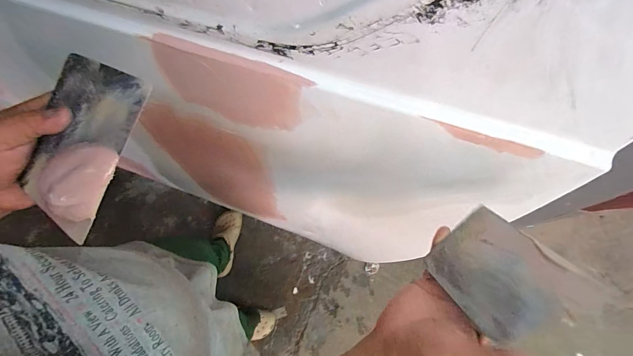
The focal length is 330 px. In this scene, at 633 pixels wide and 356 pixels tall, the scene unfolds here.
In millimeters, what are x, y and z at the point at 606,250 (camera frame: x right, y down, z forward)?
(1248, 313, 1414)

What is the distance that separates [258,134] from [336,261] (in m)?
1.071

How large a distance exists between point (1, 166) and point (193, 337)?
0.890ft

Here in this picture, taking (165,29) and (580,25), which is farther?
(165,29)

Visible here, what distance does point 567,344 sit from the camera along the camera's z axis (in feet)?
4.221

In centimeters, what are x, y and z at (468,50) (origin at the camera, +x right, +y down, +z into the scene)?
(12.6, -10.5, 27.2)

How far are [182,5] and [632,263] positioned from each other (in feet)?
6.091

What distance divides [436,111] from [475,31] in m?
0.081

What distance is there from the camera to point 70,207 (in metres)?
0.260

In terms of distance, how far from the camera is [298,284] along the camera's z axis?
1403 mm

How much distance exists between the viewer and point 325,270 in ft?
4.633

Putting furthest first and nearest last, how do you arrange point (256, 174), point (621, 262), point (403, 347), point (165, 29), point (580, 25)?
1. point (621, 262)
2. point (256, 174)
3. point (165, 29)
4. point (403, 347)
5. point (580, 25)

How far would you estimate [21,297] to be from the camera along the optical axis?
29.4 centimetres

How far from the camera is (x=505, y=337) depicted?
271 millimetres

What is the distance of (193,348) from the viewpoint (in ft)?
1.319

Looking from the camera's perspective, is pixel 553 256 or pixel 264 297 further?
pixel 264 297

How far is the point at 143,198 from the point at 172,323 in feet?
4.379

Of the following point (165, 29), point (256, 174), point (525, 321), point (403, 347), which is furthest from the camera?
point (256, 174)

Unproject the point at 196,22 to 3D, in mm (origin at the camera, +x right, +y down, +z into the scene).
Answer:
(-128, -166, 352)

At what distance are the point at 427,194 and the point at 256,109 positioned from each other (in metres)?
0.250

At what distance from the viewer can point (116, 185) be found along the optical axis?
1.544 meters

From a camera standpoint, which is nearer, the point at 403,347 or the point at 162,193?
the point at 403,347

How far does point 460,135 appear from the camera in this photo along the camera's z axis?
0.334 metres
